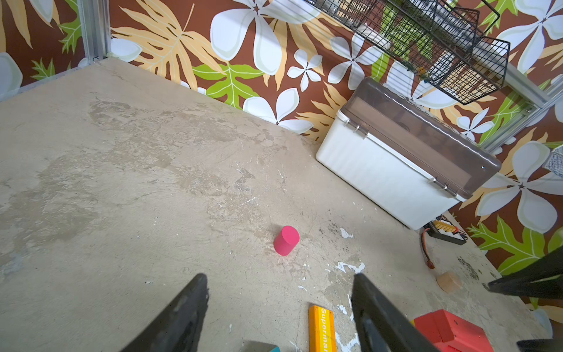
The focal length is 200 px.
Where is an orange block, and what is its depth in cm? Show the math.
Position in the image: (321, 317)
Opposite edges: (309, 328), (334, 328)
Size in the image = 334 - 309 = 25 px
Actual size ≈ 3.1 cm
Distance from the camera = focal length × actual size / size in the image = 200 × 3.1 / 25 = 24.8 cm
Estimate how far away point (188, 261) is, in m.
0.24
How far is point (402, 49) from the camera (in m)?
0.51
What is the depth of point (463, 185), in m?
0.41
